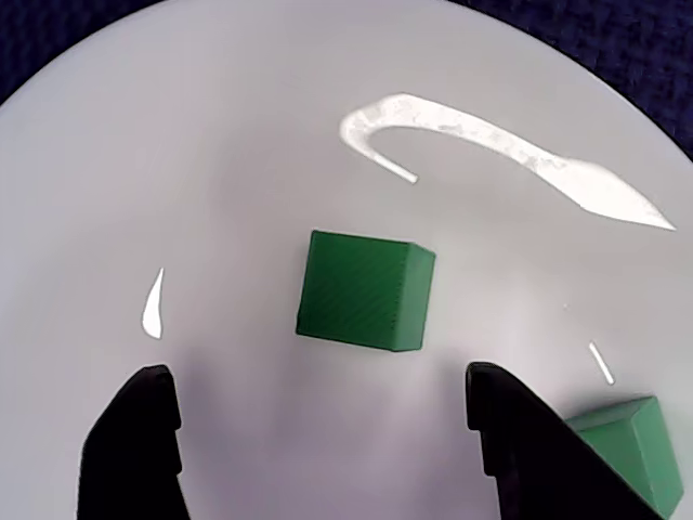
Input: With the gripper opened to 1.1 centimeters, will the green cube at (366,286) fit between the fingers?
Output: No
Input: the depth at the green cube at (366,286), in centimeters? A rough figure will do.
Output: 12 centimeters
